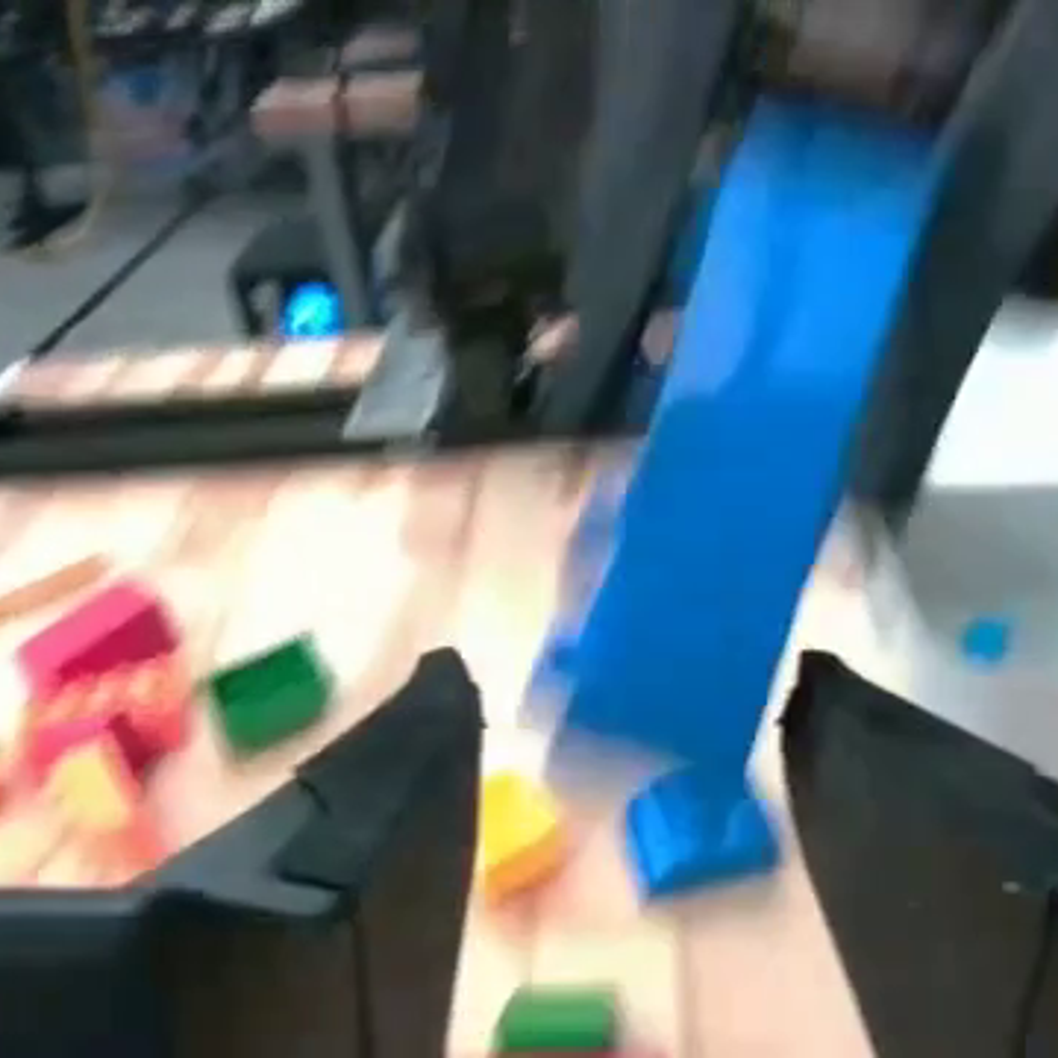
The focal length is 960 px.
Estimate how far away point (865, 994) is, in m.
0.09
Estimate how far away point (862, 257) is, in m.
0.09
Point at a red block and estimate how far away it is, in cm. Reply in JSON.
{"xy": [116, 633], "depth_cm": 41.6}
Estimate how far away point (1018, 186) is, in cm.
9.7
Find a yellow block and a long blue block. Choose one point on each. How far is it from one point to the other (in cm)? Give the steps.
Yellow block: pixel (521, 833), depth ~ 31.4 cm
Long blue block: pixel (830, 189), depth ~ 9.1 cm
Gap across the image ~ 13.5 cm
Depth gap = 31.4 - 9.1 = 22.3 cm
Distance = sqrt(gap across the image**2 + depth gap**2) = sqrt(13.5**2 + 22.3**2) = 26.1 cm
